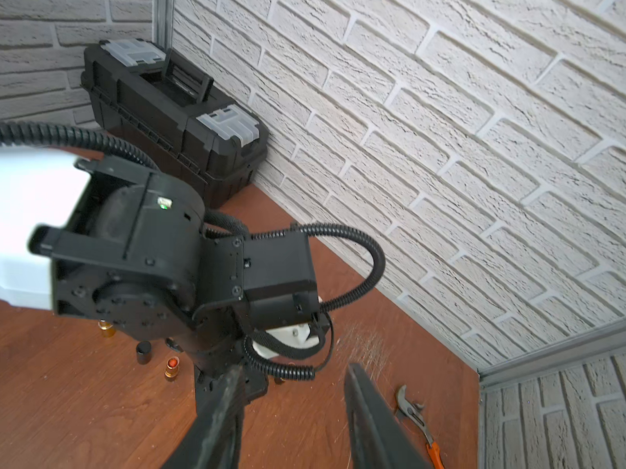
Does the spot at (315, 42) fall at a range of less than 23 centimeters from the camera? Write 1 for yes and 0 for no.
0
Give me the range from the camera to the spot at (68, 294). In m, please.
It's 0.118 meters away.
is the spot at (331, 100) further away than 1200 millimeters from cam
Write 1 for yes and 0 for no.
0
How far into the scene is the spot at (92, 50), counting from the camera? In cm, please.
It's about 54.0 centimeters away.
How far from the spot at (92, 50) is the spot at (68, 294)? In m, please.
About 0.688 meters, straight-line.
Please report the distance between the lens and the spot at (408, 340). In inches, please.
Depth: 26.0 inches.
